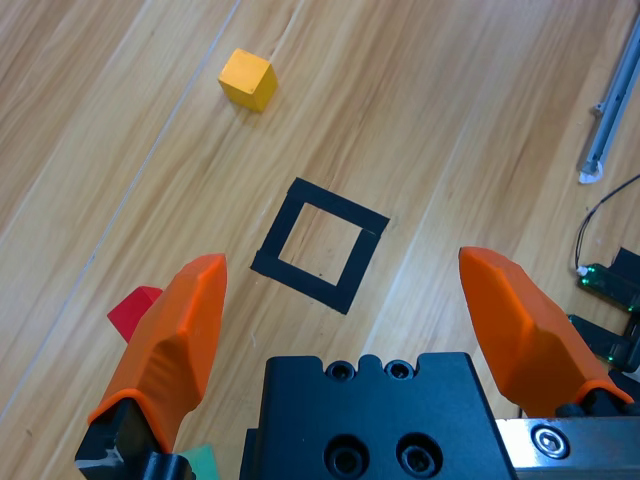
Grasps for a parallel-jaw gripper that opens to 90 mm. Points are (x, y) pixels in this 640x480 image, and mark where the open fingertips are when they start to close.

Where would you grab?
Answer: [[251, 50], [251, 128]]

